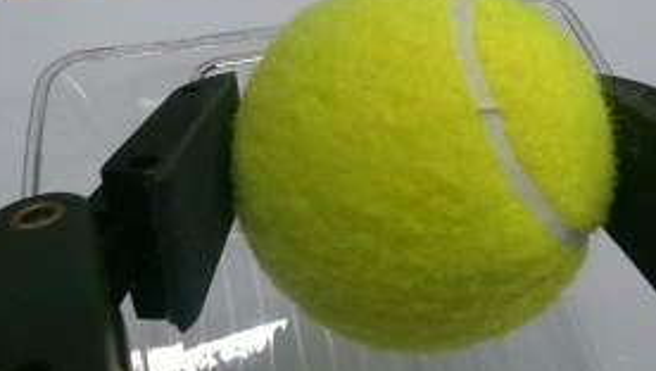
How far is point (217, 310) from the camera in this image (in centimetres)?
18.5

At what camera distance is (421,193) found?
0.201ft

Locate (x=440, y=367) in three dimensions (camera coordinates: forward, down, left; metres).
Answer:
(0.178, 0.062, -0.039)

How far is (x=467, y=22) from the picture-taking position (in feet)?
0.207

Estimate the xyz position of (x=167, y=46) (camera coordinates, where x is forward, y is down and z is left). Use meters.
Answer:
(0.148, -0.039, 0.045)

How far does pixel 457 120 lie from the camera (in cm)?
5.9

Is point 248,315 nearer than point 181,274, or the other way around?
point 181,274

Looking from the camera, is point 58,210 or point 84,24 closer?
point 58,210

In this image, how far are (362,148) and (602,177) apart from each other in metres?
0.037

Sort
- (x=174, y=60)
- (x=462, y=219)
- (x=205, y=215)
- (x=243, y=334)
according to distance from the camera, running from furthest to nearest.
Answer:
(x=243, y=334), (x=174, y=60), (x=205, y=215), (x=462, y=219)

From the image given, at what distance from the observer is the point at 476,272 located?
64mm

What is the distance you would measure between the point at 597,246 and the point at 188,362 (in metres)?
0.159

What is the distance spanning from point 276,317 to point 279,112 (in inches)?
4.99

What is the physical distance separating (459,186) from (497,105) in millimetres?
11

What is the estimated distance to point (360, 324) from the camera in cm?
7.6

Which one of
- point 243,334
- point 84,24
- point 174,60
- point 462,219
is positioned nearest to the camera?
point 462,219

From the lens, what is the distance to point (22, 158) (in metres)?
0.214

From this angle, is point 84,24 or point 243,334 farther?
point 84,24

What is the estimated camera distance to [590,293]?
0.626 feet

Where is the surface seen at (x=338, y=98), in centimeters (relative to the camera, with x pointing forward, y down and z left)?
(6.4, -1.1, -0.1)

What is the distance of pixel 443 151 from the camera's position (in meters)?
0.060

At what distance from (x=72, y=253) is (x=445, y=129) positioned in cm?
4.9

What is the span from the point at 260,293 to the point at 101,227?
11.3 cm
